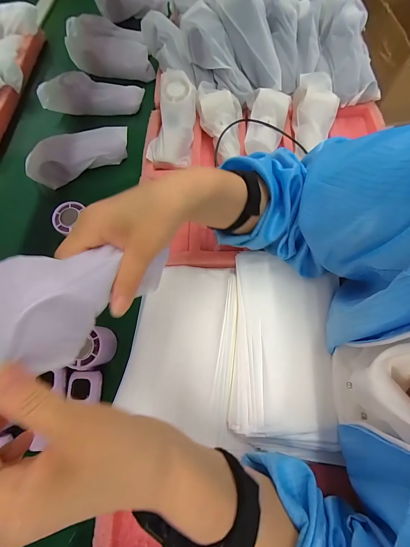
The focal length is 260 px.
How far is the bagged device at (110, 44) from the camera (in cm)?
59.5
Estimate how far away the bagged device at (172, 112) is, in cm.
45.2
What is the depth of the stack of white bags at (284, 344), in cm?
33.4
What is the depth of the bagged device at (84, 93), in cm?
52.7
